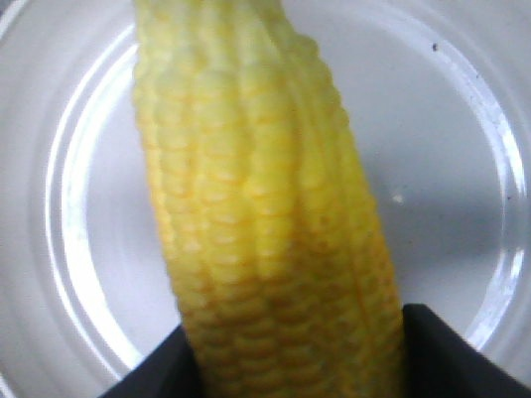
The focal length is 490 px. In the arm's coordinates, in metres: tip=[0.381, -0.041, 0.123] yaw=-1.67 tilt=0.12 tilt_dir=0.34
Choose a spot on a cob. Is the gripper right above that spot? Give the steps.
Cob: pixel (276, 253)
Going straight down, the gripper lands at: (308, 338)
Error right in the picture: about -0.005 m
Error up in the picture: about 0.032 m
Picture right, in the arm's axes = (cos(yaw), sin(yaw)) = (cos(-1.67), sin(-1.67)) = (-0.099, -0.995)
Picture up, in the arm's axes = (-sin(yaw), cos(yaw)) = (0.995, -0.099)
Move = error right * picture right + error up * picture up = -0.005 * (-0.099, -0.995) + 0.032 * (0.995, -0.099) = (0.032, 0.002) m
New position = tip + move = (0.381, -0.041) + (0.032, 0.002) = (0.413, -0.039) m
Distance to move = sqrt(0.032^2 + 0.002^2) = 0.032 m
Lined up (within 0.02 m)? 0.032 >= 0.02, so no
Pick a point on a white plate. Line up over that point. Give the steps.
White plate: pixel (492, 123)
Going straight down, the gripper lands at: (308, 338)
Error right in the picture: about 0.053 m
Error up in the picture: about 0.050 m
Picture right, in the arm's axes = (cos(yaw), sin(yaw)) = (cos(-1.67), sin(-1.67)) = (-0.099, -0.995)
Picture up, in the arm's axes = (-sin(yaw), cos(yaw)) = (0.995, -0.099)
Move = error right * picture right + error up * picture up = 0.053 * (-0.099, -0.995) + 0.050 * (0.995, -0.099) = (0.045, -0.058) m
New position = tip + move = (0.381, -0.041) + (0.045, -0.058) = (0.426, -0.099) m
Distance to move = sqrt(0.045^2 + (-0.058)^2) = 0.073 m
Lined up already (within 0.02 m)? 0.073 >= 0.02, so no
